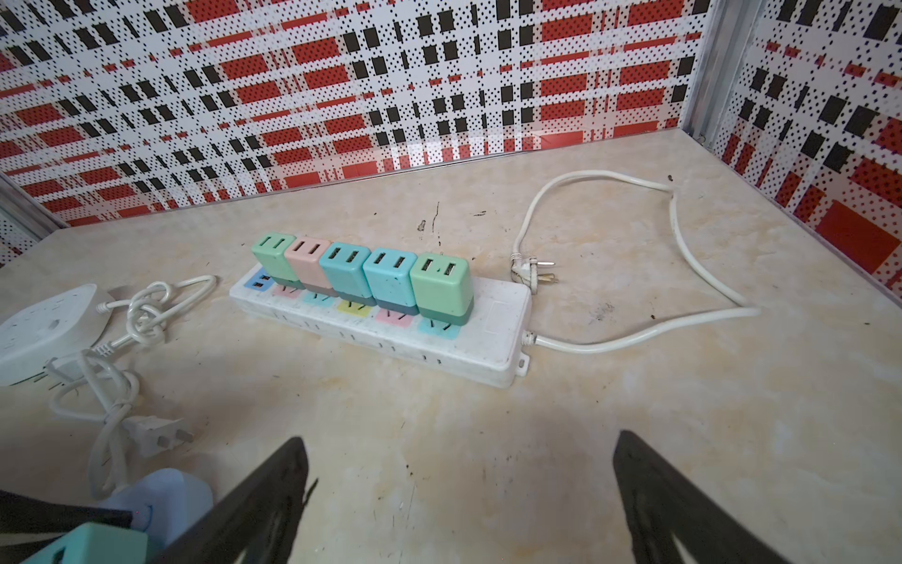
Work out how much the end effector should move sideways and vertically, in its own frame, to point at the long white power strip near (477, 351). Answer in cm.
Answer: 1.6 cm to the right / 6.0 cm down
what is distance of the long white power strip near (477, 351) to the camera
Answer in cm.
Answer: 23.0 cm
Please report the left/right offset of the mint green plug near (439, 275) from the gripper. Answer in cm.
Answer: 1.2 cm to the left
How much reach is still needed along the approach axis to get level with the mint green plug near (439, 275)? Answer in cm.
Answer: 13.8 cm
